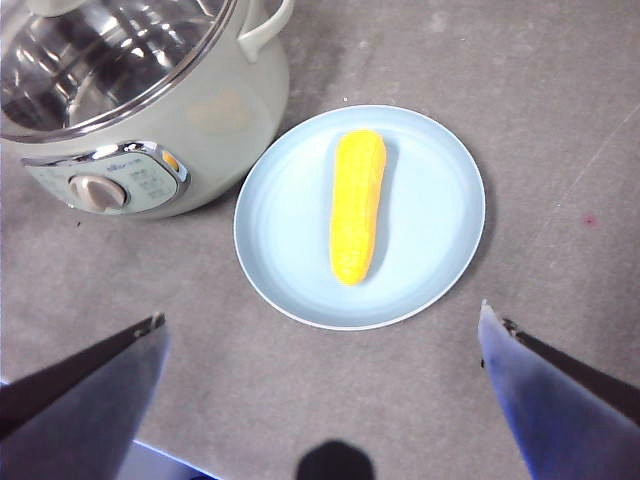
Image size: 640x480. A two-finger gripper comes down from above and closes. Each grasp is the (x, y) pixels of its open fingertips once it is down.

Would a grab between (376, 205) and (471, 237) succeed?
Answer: No

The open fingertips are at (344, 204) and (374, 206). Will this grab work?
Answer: No

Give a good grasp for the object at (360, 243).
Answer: [[325, 215], [393, 213]]

